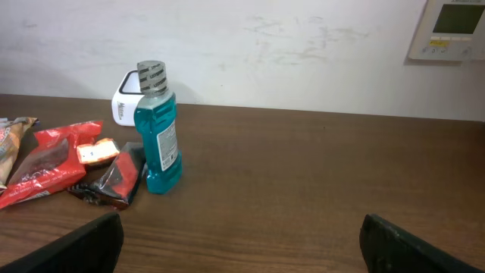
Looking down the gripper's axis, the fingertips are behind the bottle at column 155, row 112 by 20 centimeters.
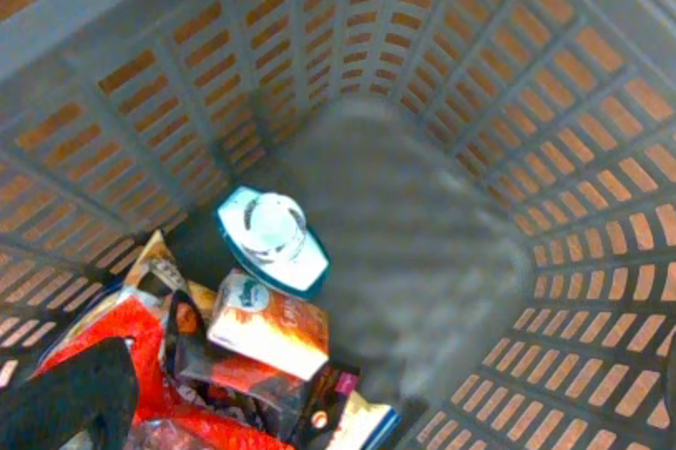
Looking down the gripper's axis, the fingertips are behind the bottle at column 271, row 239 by 14 centimeters.
